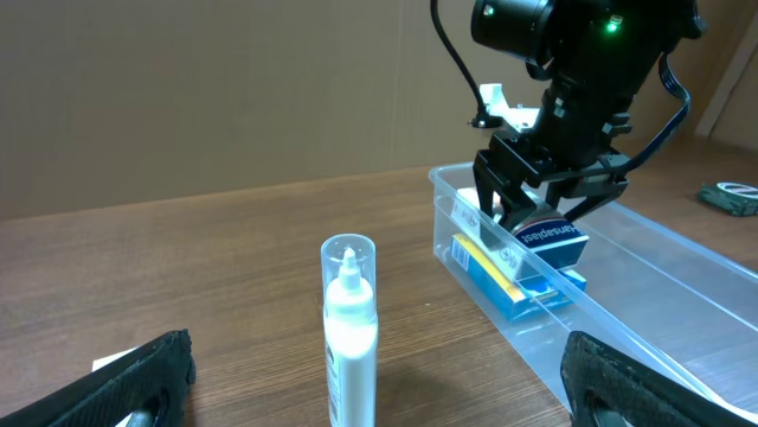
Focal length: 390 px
### Quick check: is the container near (x=667, y=303) within 60 cm of the fingertips on the gripper, as the crow flies? Format: JSON
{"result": true}

### Does the small bottle near (x=348, y=306) lie within 20 cm of the gripper's fingertips in a direct line? Format: JSON
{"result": true}

